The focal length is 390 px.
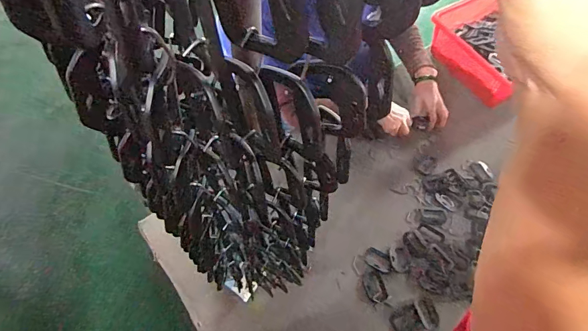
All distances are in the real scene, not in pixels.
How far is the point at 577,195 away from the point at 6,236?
6.544 ft

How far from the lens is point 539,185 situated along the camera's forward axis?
153 millimetres

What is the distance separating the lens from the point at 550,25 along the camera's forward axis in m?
0.111

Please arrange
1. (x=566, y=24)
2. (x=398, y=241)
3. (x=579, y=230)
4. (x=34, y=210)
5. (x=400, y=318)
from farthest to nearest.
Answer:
(x=34, y=210)
(x=398, y=241)
(x=400, y=318)
(x=579, y=230)
(x=566, y=24)

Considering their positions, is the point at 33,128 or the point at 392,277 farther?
the point at 33,128

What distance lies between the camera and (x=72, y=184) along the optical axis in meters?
1.703

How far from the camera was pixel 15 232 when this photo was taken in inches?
65.02

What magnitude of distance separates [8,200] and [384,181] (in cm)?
163.5

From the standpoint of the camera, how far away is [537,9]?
111 millimetres

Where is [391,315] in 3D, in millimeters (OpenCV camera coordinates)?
(195, 300, 778)

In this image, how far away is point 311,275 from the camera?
2.699 feet

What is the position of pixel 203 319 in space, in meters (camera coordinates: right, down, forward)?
(-0.178, 0.305, 0.766)

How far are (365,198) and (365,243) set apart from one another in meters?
0.100

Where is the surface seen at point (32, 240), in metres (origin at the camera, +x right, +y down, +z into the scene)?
(-1.059, 0.305, 1.571)

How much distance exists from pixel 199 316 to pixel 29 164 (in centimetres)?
141.9

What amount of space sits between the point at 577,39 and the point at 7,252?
6.434 feet

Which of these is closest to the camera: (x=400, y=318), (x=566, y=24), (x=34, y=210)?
(x=566, y=24)

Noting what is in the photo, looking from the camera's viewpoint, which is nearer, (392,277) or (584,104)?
(584,104)

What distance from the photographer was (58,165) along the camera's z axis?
1.771m

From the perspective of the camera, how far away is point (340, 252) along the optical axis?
2.788 ft

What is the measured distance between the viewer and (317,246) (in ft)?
2.773

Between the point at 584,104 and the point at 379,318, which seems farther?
the point at 379,318

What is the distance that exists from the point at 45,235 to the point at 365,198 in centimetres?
138.2
